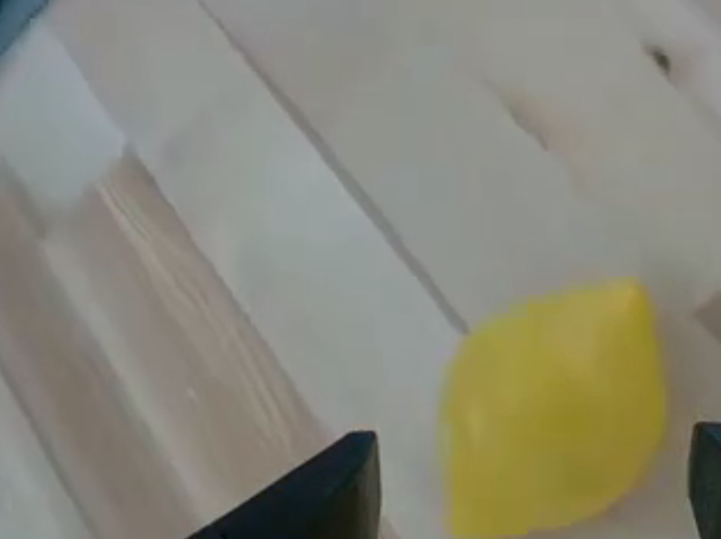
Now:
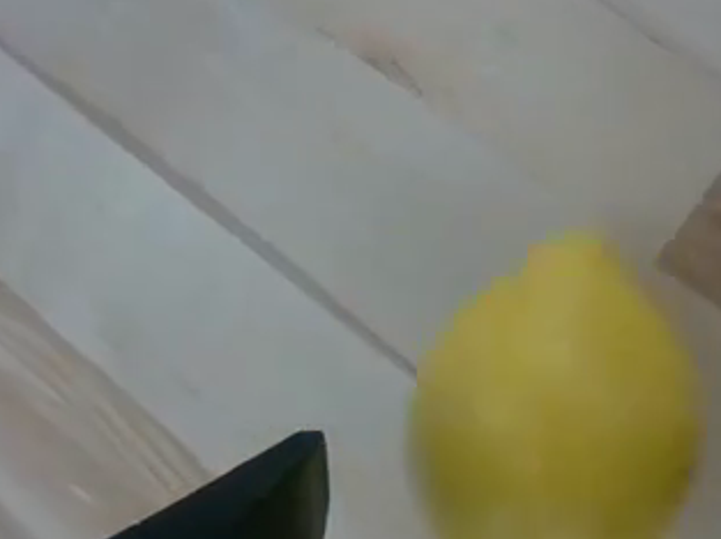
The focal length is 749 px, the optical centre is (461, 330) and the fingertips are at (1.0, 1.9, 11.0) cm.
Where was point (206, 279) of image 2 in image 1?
[336, 243]
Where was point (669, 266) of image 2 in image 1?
[702, 317]
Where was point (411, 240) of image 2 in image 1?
[506, 252]
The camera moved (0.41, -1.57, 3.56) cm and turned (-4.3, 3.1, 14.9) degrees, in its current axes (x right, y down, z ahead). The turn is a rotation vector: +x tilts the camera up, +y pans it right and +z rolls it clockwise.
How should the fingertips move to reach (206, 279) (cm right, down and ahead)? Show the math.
In image 1: (336, 243)
Lens distortion: small
With the camera's turn undone = (336, 243) rotated by (4.3, -3.1, -14.9) degrees = (267, 226)
Shift in x = 267 - 206 = 61 px
Pixels from centre = 267 - 461 = -194 px
Depth = (focal length · move right - pixels from centre · move ahead) / shift = (749 · 0.41 - (-194) · 3.56) / 61 = (307.09 - (-690.64)) / 61 = 997.73 / 61 = 16.4 cm
Right of the camera = (x - centre x) · depth / focal length = (206 - 461) · 16.4 / 749 = -5.6 cm
Down from the camera = (y - centre y) · depth / focal length = (279 - 330) · 16.4 / 749 = -1.1 cm
From the fingertips = (right, down, depth) - fingertips = (-5.6, -1.1, 16.4) - (1.0, 1.9, 11.0) = (-6.6, -3.0, 5.4) cm
Between the fingers? no
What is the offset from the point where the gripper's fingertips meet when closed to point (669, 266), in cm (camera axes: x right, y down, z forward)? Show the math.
In image 1: (702, 317)
Lens distortion: small
With the camera's turn undone = (702, 317) rotated by (4.3, -3.1, -14.9) degrees = (641, 206)
Shift in y = 206 - 266 = -60 px
Pixels from centre = 206 - 330 = -124 px
Depth = (focal length · move down - pixels from centre · move ahead) / shift = (749 · (-1.57) - (-124) · 3.56) / (-60) = (-1175.93 - (-441.44)) / (-60) = -734.49 / (-60) = 12.2 cm
Right of the camera = (x - centre x) · depth / focal length = (669 - 461) · 12.2 / 749 = 3.4 cm
Down from the camera = (y - centre y) · depth / focal length = (266 - 330) · 12.2 / 749 = -1.0 cm
From the fingertips = (right, down, depth) - fingertips = (3.4, -1.0, 12.2) - (1.0, 1.9, 11.0) = (2.4, -2.9, 1.2) cm
Between the fingers? no
